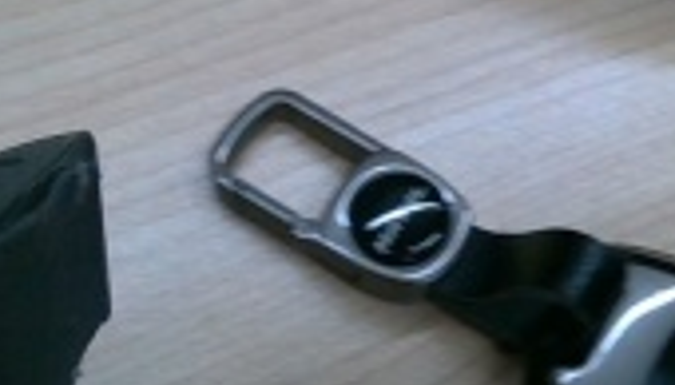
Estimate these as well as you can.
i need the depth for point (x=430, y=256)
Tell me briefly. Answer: Looks like 12.8 cm.
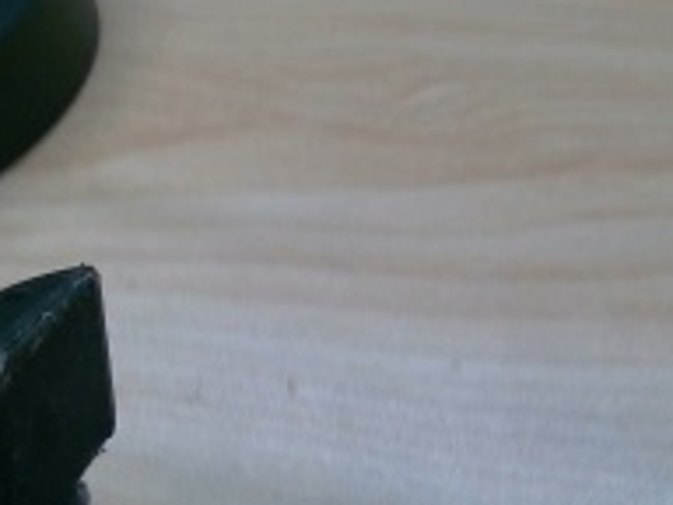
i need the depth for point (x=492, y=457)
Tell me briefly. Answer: Looks like 14.0 cm.
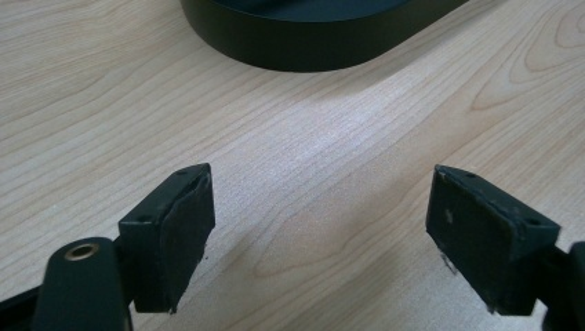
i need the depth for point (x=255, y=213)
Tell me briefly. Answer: Looks like 12.0 cm.
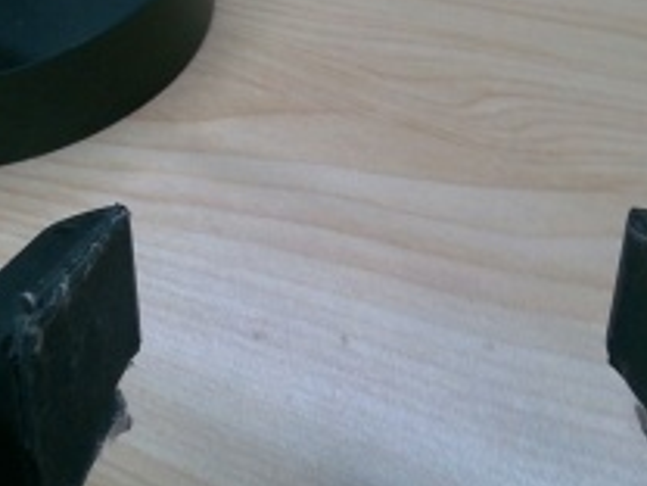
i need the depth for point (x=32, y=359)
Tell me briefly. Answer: Looks like 6.8 cm.
